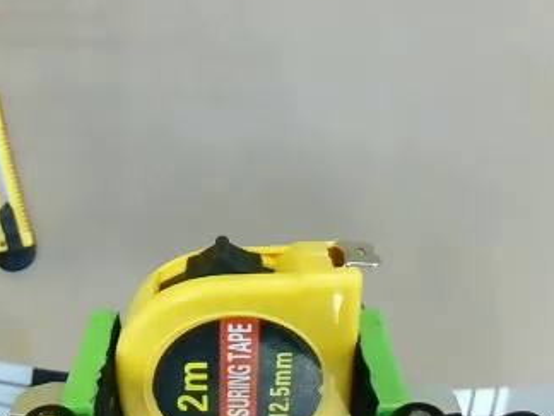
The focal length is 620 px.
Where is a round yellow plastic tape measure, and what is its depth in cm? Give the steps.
Pixel: (235, 363)
Opposite edges: (116, 351), (352, 361)
Size in pixels = sqrt((352 - 116)^2 + (361 - 351)^2) = 236 px
Physical size ≈ 4.9 cm
Distance from the camera = focal length * physical size / size in pixels = 620 * 4.9 / 236 = 12.9 cm
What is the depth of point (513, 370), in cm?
48.1
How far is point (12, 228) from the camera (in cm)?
46.8
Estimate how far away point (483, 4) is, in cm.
45.1
